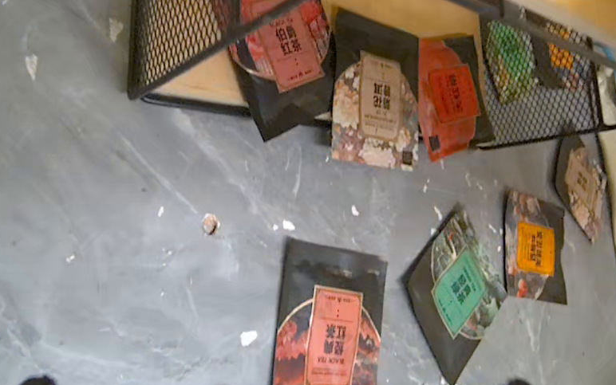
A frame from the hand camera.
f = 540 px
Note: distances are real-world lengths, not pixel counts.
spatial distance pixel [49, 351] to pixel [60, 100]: 10cm
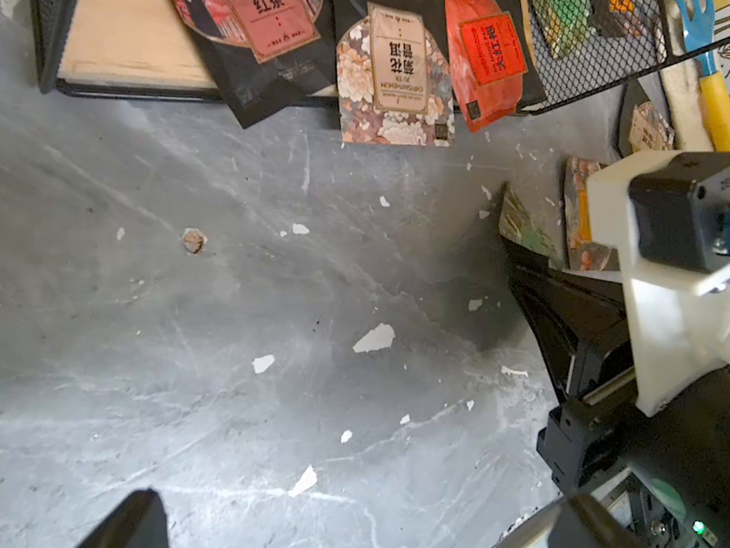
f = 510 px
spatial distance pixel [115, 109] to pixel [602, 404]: 23cm
